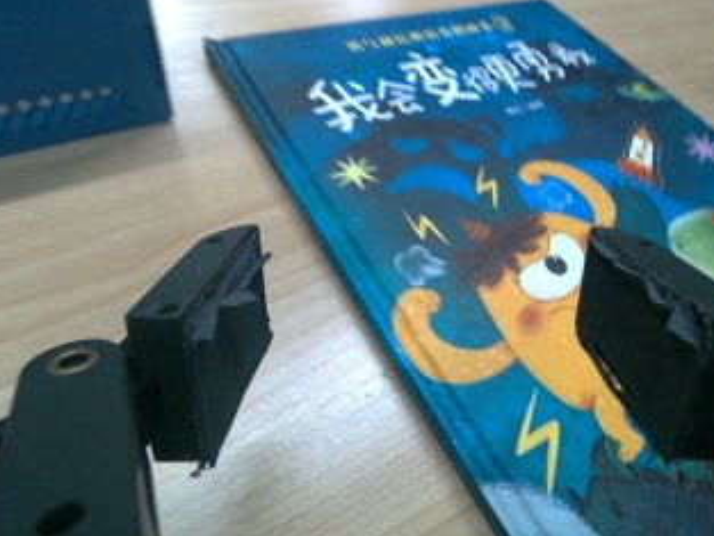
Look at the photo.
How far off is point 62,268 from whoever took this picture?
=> Roughly 15.8 centimetres from the viewpoint.
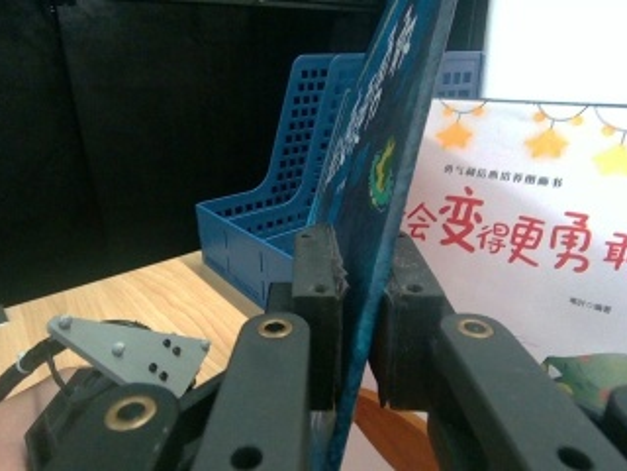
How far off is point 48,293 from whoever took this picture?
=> Roughly 118.2 centimetres from the viewpoint.
